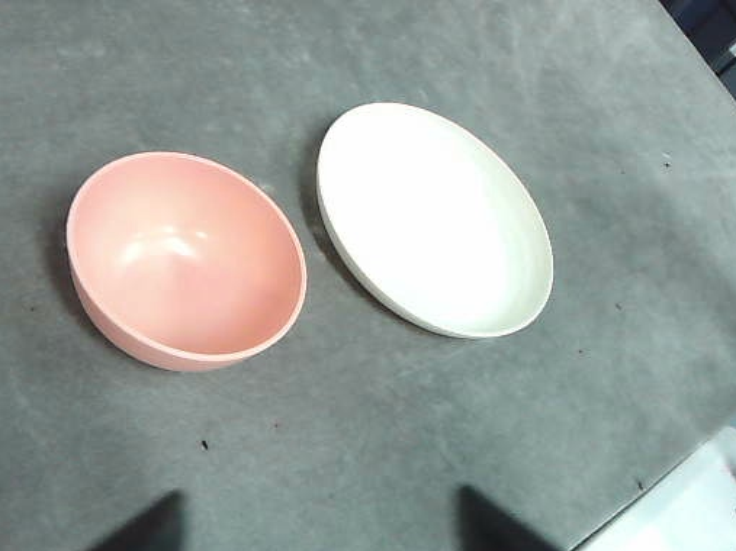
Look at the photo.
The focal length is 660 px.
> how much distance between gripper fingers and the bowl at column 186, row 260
Around 0.280 metres to the bowl.
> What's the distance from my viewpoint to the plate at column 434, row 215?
0.506 metres or so.
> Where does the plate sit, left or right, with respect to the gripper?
right
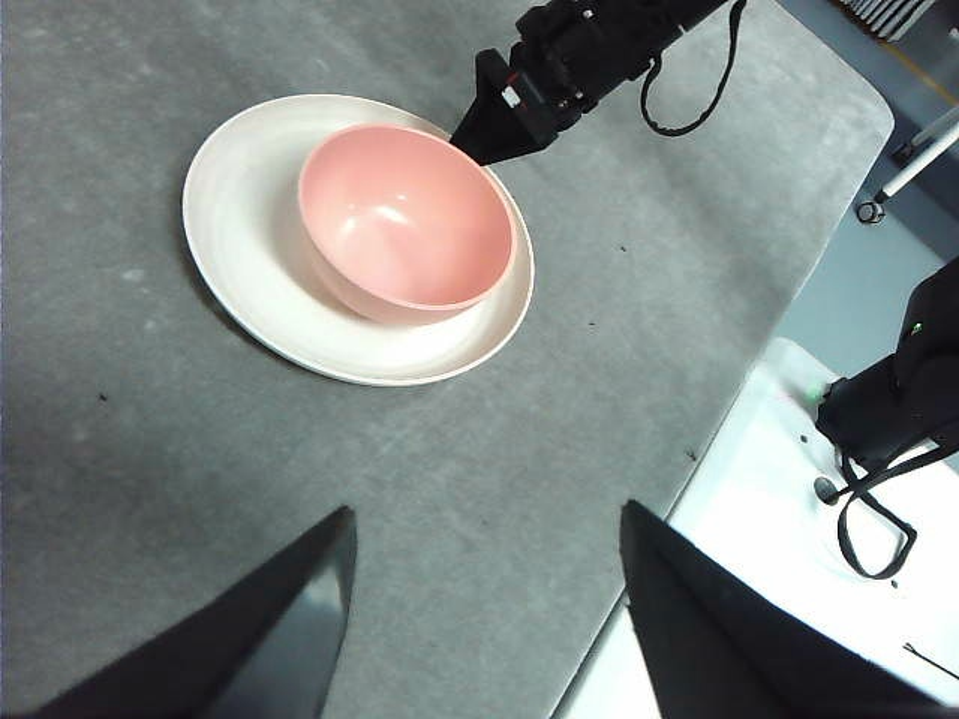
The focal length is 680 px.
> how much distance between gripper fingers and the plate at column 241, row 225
Around 0.308 metres to the plate.
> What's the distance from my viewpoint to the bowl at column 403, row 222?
0.422 metres or so.
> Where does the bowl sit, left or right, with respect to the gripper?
left
